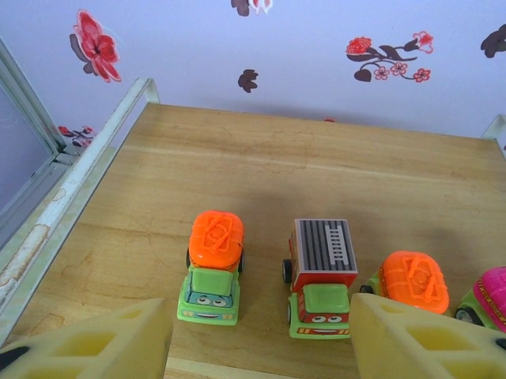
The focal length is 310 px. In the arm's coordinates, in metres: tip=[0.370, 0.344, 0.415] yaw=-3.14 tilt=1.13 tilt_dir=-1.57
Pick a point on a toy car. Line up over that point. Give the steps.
Toy car: at (209, 292)
Where the gripper would land: (261, 359)
Error right in the picture ≈ -0.023 m
Error up in the picture ≈ 0.022 m
Picture right, in the arm's axes = (cos(yaw), sin(yaw)) = (cos(-3.14), sin(-3.14)) = (-1.000, -0.002)
Picture up, in the arm's axes = (-sin(yaw), cos(yaw)) = (0.002, -1.000)
Move = error right × picture right + error up × picture up = -0.023 × (-1.000, -0.002) + 0.022 × (0.002, -1.000) = (0.023, -0.022) m
New position = tip + move = (0.370, 0.344) + (0.023, -0.022) = (0.393, 0.322) m
Length of the move = √(0.023² + (-0.022)²) = 0.032 m
Lined up to begin with (within 0.02 m)? 0.032 ≥ 0.02, so no
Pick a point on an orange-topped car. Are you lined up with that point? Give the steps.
Orange-topped car: at (217, 238)
Where the gripper would land: (261, 359)
Error right in the picture ≈ -0.020 m
Error up in the picture ≈ 0.044 m
Picture right, in the arm's axes = (cos(yaw), sin(yaw)) = (cos(-3.14), sin(-3.14)) = (-1.000, -0.002)
Picture up, in the arm's axes = (-sin(yaw), cos(yaw)) = (0.002, -1.000)
Move = error right × picture right + error up × picture up = -0.020 × (-1.000, -0.002) + 0.044 × (0.002, -1.000) = (0.020, -0.044) m
New position = tip + move = (0.370, 0.344) + (0.020, -0.044) = (0.390, 0.300) m
Length of the move = √(0.020² + (-0.044)²) = 0.048 m
Lined up (within 0.02 m)? 0.048 ≥ 0.02, so no
